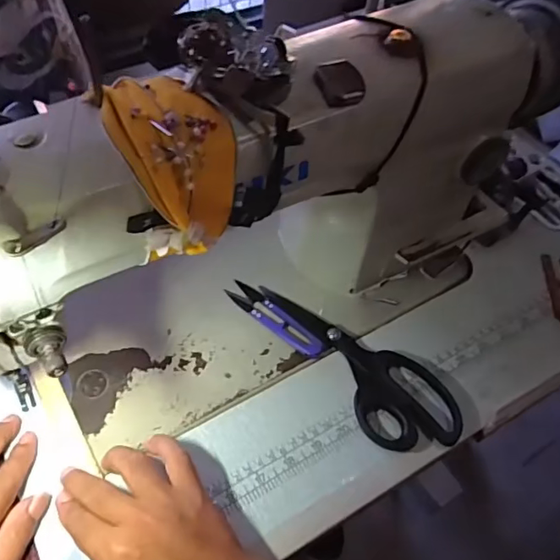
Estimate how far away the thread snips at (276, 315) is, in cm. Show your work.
Edges: (235, 282), (325, 353)
Physical span: about 10.0 cm
Apparent span = sqrt((325 - 235)^2 + (353 - 282)^2) = 115 px
Focal length: about 530 px
Depth = focal length * physical span / apparent span = 530 * 10.0 / 115 = 46.1 cm
